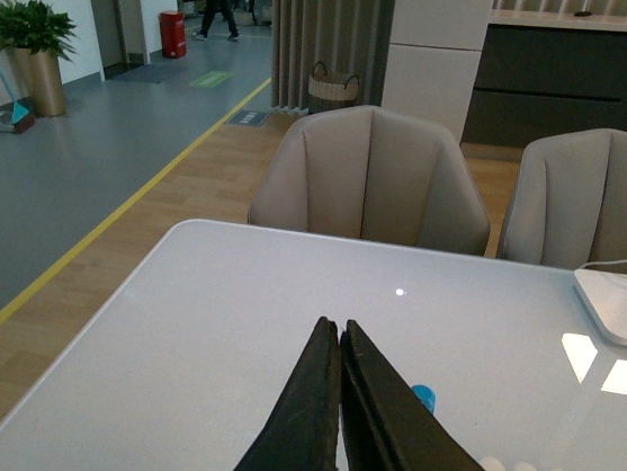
farther from camera: the point at (298, 460) or the point at (301, 138)?
Options: the point at (298, 460) | the point at (301, 138)
Answer: the point at (301, 138)
The point at (475, 240) is how far from the camera?
Options: 582 mm | 1183 mm | 409 mm | 830 mm
Answer: 830 mm
Depth to the point at (347, 230), please.
Options: 2305 mm | 1444 mm | 905 mm | 567 mm
Answer: 905 mm
Where along the depth axis is the point at (155, 463), counting from the camera?
Options: 432 mm | 931 mm
Answer: 432 mm
